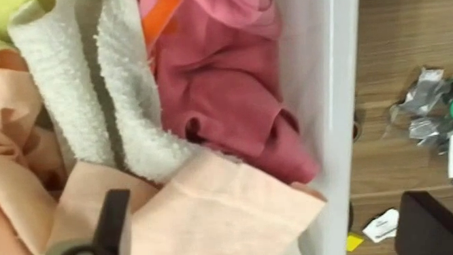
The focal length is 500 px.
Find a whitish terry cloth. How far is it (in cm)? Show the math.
Location: (80, 43)
Edge pixels: (45, 107), (147, 61)
Size in the image = √((147 - 45)² + (107 - 61)²) = 112 px
Actual size ≈ 5.2 cm
Depth = focal length × actual size / size in the image = 500 × 5.2 / 112 = 23.2 cm
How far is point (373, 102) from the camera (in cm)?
65.2
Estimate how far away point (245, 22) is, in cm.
23.1
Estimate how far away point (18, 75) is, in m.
0.256
